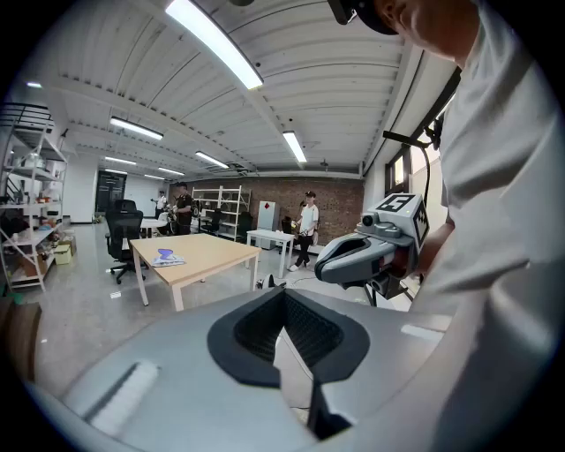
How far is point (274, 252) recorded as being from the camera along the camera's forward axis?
401.9 centimetres

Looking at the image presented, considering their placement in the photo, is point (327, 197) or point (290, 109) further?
point (327, 197)

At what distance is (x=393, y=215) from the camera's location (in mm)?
158

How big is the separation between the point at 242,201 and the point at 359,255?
5195 mm

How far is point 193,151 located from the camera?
3.71m

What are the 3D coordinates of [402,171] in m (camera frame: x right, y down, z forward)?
(2.418, -1.059, 2.041)

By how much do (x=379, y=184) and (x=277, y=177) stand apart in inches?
129.72

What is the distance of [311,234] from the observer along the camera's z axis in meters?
2.96

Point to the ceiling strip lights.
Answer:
[213, 40]

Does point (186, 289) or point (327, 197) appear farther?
point (327, 197)

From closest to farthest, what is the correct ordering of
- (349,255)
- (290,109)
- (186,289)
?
(349,255) → (186,289) → (290,109)

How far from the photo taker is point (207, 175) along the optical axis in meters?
5.66

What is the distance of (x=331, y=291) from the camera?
2.12 meters

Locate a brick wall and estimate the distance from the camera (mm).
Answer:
(331, 196), 4111 mm

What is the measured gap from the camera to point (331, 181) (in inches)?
161.30

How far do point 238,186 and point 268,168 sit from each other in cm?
148.7

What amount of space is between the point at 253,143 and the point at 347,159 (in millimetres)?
2600

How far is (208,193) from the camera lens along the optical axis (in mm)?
5627

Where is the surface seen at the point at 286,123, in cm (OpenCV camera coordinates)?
(8.7, -196.1, 222.0)
